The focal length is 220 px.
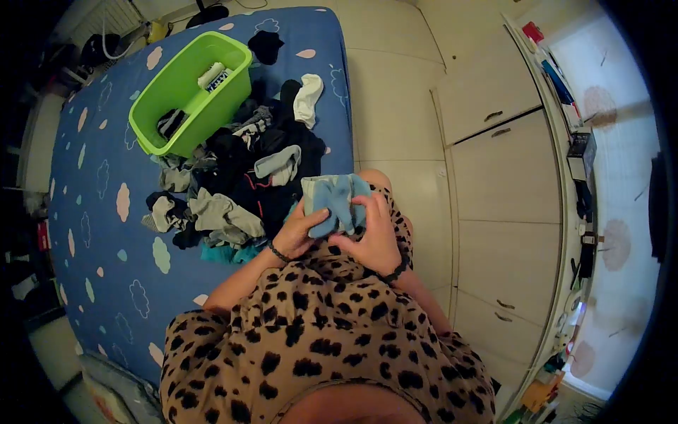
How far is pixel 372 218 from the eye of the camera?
0.358 m

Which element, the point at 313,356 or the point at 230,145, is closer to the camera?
the point at 313,356

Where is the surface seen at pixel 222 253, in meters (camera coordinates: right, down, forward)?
(-0.300, 0.125, 0.512)

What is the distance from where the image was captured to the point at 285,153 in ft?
1.684

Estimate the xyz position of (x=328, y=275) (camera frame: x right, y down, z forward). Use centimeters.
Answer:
(-1.4, 13.2, 39.8)

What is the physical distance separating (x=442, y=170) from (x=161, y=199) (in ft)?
4.750

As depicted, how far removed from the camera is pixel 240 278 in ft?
1.225

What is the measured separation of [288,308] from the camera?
24.8 centimetres

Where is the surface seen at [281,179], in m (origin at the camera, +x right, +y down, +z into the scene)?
(-0.129, -0.064, 0.505)

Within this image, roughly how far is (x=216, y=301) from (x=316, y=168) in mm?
410

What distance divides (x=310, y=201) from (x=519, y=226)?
1.141 m

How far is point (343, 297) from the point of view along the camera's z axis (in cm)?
33.2

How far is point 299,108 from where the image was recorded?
539 millimetres

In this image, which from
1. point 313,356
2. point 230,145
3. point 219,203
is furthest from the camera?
point 230,145

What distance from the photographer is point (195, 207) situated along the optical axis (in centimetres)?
44.2

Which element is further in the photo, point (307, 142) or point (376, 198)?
point (307, 142)

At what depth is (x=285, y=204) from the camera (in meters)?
0.527

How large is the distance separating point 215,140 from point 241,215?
23.4 cm

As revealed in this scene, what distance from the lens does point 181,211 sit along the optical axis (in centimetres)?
49.8

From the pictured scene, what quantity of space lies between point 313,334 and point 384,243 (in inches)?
7.58

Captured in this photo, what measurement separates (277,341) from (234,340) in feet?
0.180

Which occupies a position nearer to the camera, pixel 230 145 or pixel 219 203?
pixel 219 203

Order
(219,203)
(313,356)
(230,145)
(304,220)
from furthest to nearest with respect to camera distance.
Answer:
(230,145) → (219,203) → (304,220) → (313,356)
